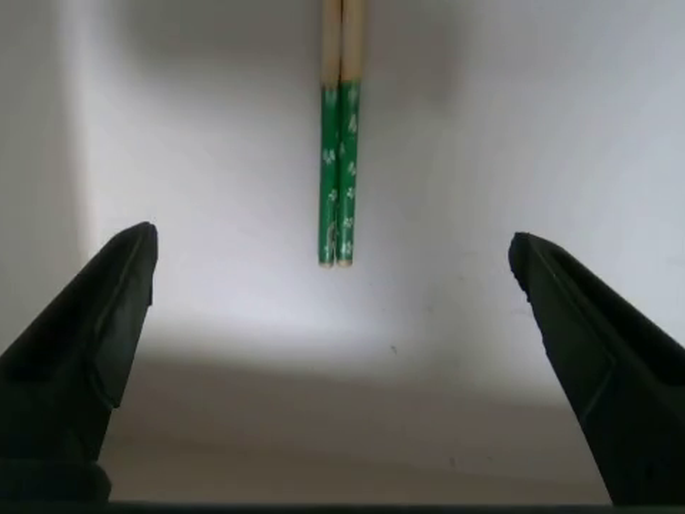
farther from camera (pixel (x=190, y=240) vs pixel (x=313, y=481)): Pixel (x=313, y=481).
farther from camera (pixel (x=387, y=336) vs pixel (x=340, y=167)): Pixel (x=387, y=336).
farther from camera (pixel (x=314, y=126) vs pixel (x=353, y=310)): Pixel (x=353, y=310).
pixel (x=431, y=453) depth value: 261 mm.
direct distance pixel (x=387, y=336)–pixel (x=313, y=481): 91 mm.
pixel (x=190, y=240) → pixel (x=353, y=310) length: 83 mm.
